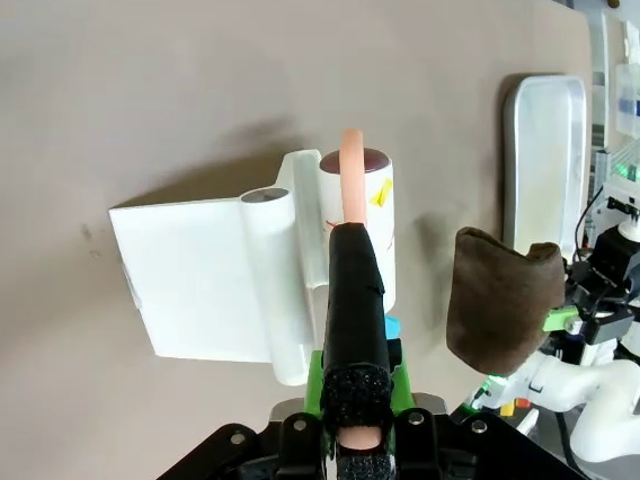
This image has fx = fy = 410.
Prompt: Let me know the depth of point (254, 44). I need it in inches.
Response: Looks like 9.6in.

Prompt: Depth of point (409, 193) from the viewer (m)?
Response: Depth: 0.372m.

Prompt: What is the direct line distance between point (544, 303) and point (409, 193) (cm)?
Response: Estimated: 16.2cm.

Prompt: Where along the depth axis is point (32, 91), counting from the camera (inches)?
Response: It's roughly 6.7in from the lens.

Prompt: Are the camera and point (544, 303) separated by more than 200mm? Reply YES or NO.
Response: YES

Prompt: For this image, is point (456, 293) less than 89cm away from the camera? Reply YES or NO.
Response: YES

